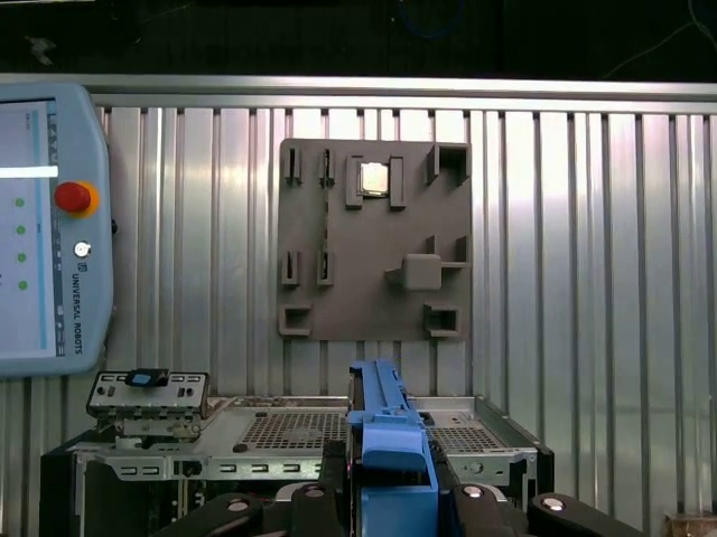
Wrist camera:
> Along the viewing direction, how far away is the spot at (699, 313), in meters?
0.50 m
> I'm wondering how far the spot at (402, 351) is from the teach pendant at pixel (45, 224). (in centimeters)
39 cm
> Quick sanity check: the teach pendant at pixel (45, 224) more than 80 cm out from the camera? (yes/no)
no
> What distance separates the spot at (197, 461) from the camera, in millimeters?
305 mm
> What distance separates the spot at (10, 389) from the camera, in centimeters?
47 cm
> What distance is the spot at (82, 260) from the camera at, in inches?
17 in
